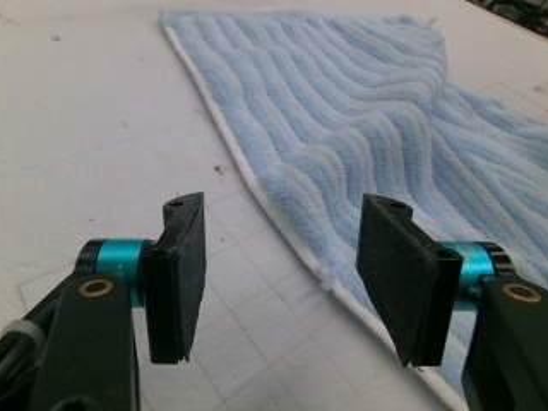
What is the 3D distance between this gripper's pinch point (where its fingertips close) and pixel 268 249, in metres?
0.049

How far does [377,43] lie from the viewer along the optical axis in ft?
1.121

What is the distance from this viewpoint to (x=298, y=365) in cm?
13.0

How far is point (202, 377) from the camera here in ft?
0.393

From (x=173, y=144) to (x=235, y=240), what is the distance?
0.220 feet

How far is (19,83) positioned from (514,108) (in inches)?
14.28

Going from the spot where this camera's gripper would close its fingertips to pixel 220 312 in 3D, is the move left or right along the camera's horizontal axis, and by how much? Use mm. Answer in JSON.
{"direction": "left", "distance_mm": 21}

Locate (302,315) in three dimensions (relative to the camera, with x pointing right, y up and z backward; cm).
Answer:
(1.1, -4.2, -14.4)

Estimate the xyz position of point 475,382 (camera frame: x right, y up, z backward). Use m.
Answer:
(0.037, -0.033, -0.071)

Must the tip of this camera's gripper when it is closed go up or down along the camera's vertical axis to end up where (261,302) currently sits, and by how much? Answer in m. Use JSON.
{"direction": "down", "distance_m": 0.030}

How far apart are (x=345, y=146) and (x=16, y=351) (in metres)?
0.172

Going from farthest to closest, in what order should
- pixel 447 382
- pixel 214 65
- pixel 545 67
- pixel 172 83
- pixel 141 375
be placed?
pixel 545 67 > pixel 214 65 > pixel 172 83 > pixel 447 382 > pixel 141 375

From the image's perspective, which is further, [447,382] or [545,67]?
[545,67]

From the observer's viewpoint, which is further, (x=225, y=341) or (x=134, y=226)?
(x=134, y=226)

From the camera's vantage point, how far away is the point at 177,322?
7.3cm

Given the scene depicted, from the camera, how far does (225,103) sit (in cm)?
22.9

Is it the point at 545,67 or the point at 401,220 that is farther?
the point at 545,67

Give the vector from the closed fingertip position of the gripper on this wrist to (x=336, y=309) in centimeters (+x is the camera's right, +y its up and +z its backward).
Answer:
(2.3, -3.4, -3.6)

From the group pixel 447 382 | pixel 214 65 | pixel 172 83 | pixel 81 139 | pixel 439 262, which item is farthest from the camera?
pixel 214 65

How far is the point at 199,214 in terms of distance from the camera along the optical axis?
0.092 m

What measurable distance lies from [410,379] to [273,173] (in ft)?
0.359

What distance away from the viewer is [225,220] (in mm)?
166

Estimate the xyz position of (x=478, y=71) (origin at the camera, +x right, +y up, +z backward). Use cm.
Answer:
(19.1, 12.6, -36.2)

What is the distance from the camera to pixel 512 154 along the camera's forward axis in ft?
0.821

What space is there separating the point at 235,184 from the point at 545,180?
0.193 meters

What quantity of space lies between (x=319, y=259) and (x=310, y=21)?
0.275 metres

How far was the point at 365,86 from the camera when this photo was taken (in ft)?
0.926
